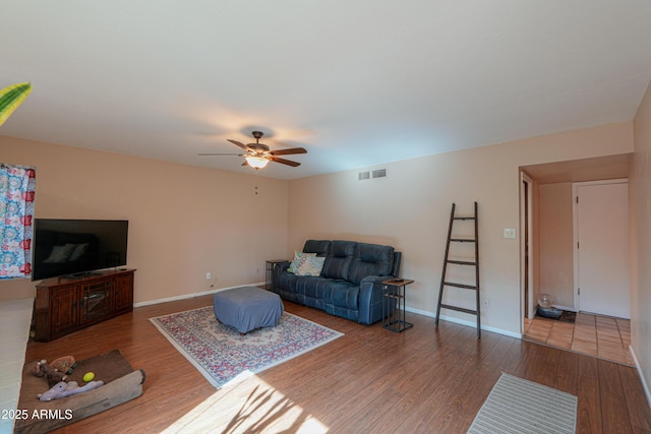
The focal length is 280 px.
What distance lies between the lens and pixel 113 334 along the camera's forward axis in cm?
334

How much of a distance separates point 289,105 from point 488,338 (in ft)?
11.6

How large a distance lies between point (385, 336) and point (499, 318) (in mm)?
1527

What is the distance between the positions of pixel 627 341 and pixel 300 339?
3872 millimetres

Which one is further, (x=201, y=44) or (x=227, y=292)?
(x=227, y=292)

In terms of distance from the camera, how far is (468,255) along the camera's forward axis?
3840mm

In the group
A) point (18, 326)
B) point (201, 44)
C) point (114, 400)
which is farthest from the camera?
point (18, 326)

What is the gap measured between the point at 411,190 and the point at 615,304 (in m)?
3.45

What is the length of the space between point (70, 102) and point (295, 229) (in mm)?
4501

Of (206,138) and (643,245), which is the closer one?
(643,245)

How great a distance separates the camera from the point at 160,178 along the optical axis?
15.5 ft

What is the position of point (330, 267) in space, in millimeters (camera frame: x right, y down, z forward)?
(80, 887, 4816)

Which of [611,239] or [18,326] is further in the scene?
[611,239]

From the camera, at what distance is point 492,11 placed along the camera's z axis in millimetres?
1431

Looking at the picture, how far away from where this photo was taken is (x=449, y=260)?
3.96 m

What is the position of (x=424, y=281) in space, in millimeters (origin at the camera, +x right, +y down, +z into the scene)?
(1522, 983, 4238)

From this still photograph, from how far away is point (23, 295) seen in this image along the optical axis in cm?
356

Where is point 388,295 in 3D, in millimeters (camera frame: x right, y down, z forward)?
(887, 1111, 3916)

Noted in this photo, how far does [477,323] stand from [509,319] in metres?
0.40

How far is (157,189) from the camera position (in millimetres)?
4707

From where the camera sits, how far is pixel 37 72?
2.05 meters

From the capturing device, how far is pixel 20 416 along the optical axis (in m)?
1.82

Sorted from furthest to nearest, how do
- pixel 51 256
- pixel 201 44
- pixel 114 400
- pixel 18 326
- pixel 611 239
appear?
pixel 611 239, pixel 51 256, pixel 18 326, pixel 114 400, pixel 201 44
